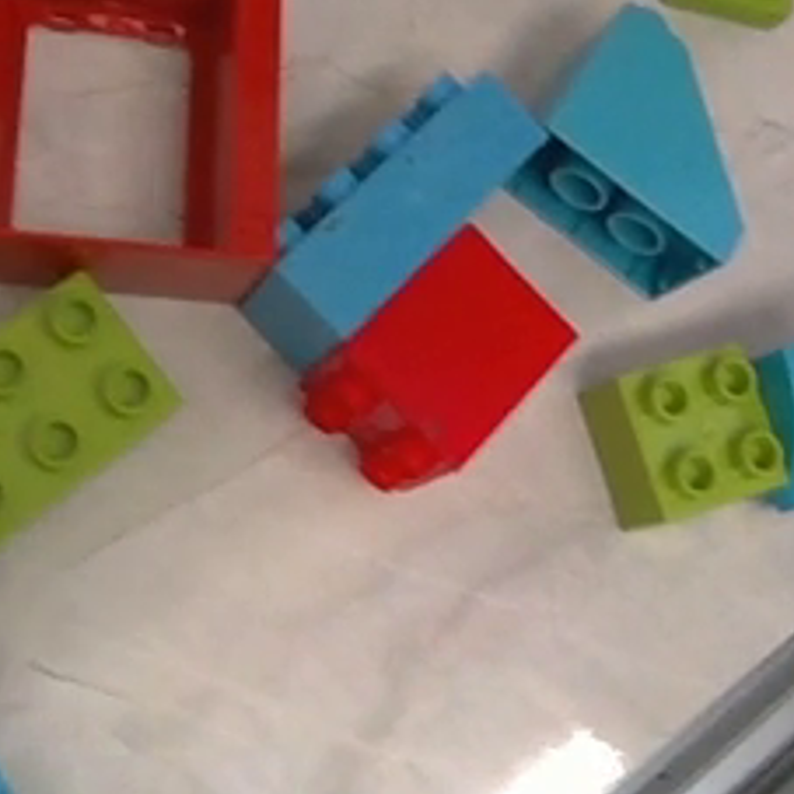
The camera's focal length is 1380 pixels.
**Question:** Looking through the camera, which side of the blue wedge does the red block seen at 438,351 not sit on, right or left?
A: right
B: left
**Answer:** A

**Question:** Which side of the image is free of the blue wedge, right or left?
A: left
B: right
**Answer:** A

